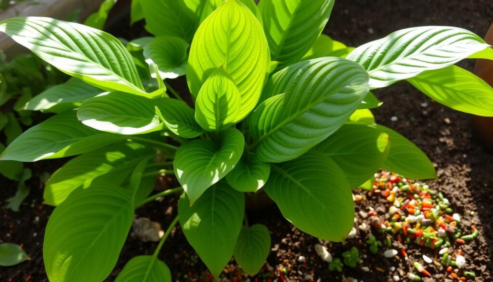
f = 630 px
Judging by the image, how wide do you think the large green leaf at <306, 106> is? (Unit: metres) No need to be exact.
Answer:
~0.11 m
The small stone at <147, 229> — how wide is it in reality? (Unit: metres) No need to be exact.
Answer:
~0.04 m
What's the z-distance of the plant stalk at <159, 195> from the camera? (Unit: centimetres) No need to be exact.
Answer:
~100 cm
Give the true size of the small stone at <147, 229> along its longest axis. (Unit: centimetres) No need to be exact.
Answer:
~6 cm
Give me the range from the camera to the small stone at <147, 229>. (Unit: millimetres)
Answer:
~1087 mm
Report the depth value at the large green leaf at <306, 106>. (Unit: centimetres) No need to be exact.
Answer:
~84 cm
